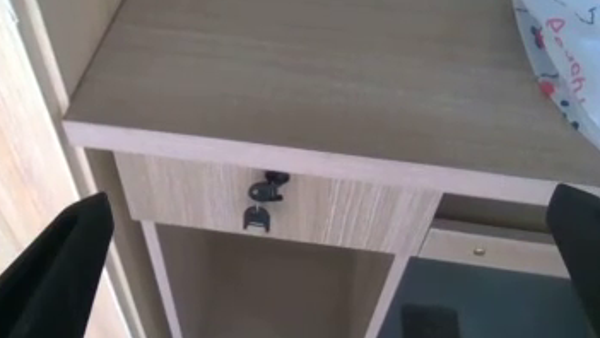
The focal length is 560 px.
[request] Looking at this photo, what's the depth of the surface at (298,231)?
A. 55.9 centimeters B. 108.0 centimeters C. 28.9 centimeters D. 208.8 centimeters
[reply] A. 55.9 centimeters
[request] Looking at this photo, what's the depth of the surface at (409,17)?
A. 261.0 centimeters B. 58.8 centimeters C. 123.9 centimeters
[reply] B. 58.8 centimeters
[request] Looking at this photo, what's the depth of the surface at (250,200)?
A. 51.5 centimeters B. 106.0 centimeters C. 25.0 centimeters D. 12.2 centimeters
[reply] A. 51.5 centimeters
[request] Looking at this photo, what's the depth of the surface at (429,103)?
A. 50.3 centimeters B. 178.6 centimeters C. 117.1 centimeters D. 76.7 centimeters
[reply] A. 50.3 centimeters
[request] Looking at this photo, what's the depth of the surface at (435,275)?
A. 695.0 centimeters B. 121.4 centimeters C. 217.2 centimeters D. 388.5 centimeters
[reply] B. 121.4 centimeters
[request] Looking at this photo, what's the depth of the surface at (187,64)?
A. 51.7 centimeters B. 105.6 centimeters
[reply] A. 51.7 centimeters
